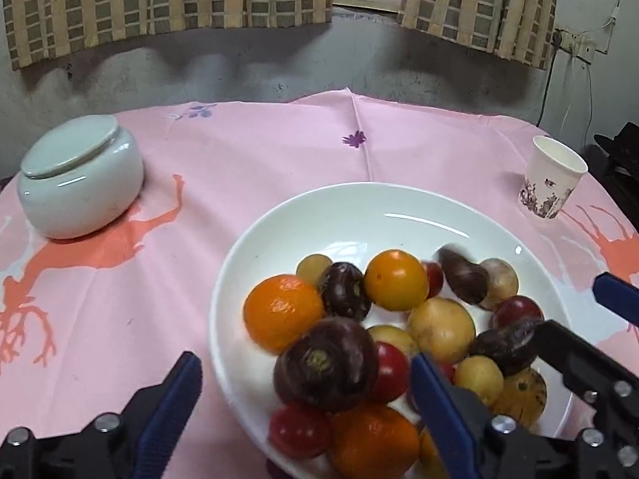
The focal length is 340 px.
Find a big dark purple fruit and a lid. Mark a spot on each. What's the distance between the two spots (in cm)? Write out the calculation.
Big dark purple fruit: at (325, 364), depth: about 13.5 cm
Lid: at (70, 145), depth: about 23.3 cm
Gap across the image: about 26.2 cm
Depth gap = 23.3 - 13.5 = 9.8 cm
Distance = sqrt(gap across the image^2 + depth gap^2) = sqrt(26.2^2 + 9.8^2) = 28.0 cm
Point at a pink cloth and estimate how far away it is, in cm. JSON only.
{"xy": [250, 148], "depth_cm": 35.8}
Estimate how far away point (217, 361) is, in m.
0.17
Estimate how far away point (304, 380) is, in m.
0.14
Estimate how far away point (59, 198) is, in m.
0.23
